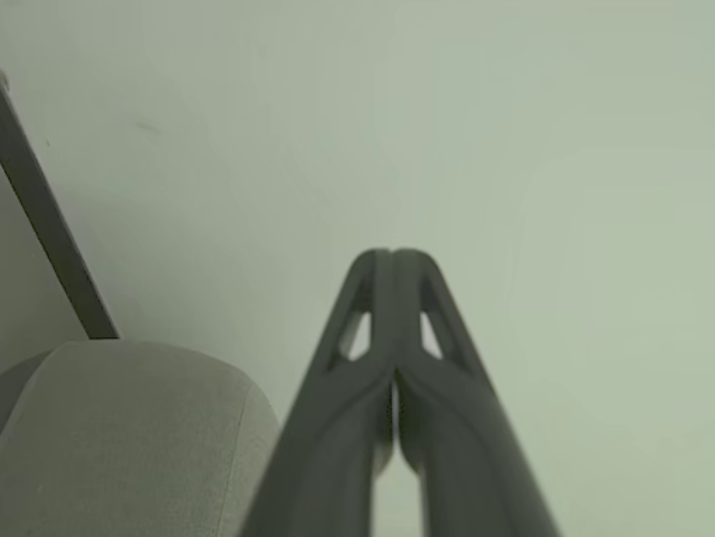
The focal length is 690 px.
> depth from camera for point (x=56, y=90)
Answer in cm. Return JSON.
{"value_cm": 80.6}
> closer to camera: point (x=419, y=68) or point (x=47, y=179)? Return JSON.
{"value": "point (x=419, y=68)"}
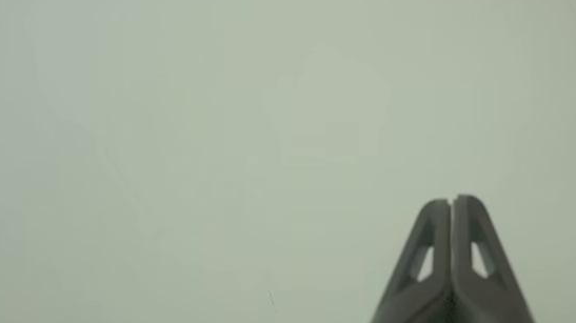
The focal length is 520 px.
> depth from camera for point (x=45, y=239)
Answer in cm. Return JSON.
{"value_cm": 102.0}
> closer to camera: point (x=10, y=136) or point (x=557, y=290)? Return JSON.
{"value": "point (x=557, y=290)"}
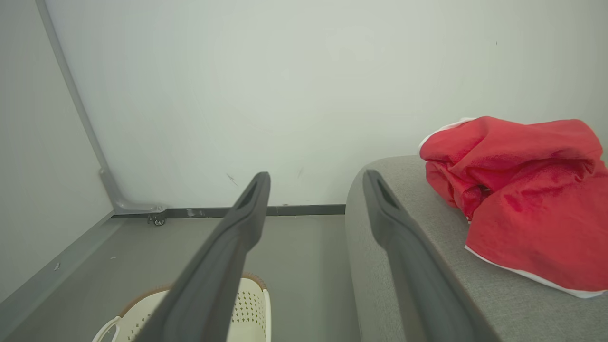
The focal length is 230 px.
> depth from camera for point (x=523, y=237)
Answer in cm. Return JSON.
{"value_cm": 21.3}
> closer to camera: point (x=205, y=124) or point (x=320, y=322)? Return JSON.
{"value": "point (x=320, y=322)"}
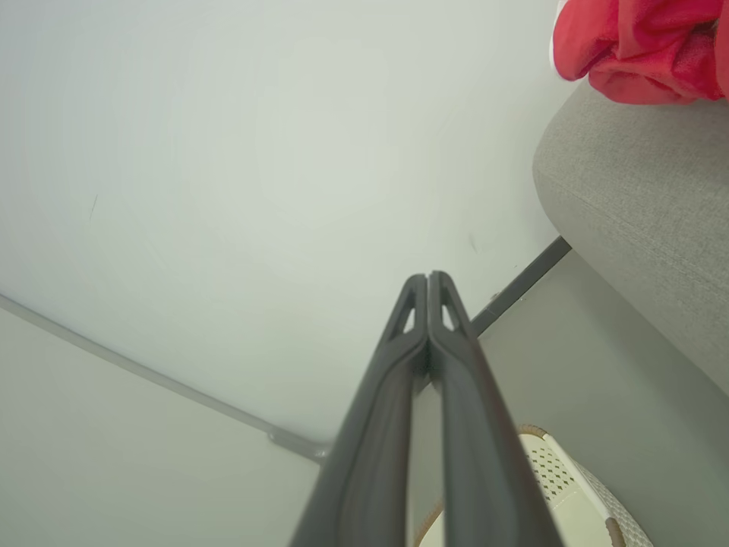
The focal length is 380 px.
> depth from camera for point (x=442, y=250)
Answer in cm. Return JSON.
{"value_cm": 83.6}
